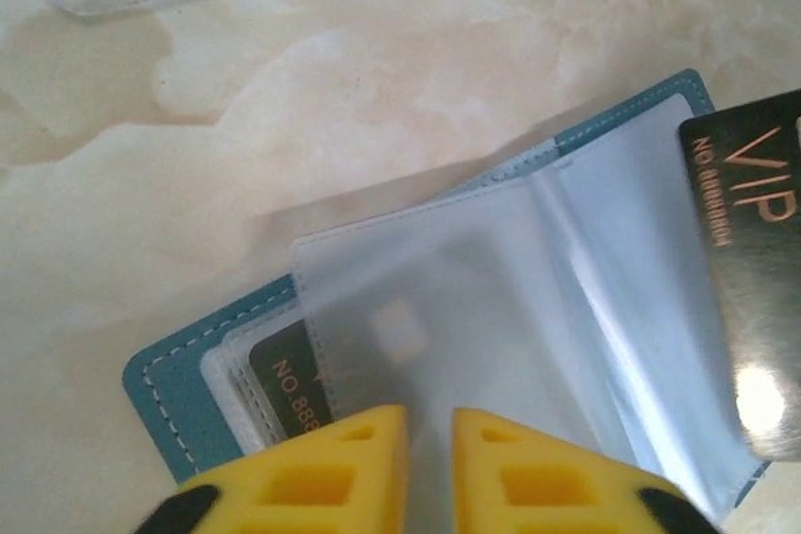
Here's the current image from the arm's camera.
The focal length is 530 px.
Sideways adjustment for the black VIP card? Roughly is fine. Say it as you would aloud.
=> right by seventy-nine millimetres
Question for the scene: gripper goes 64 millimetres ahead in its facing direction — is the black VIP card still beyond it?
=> no
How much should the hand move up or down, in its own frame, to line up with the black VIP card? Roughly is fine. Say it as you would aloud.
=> up by twelve millimetres
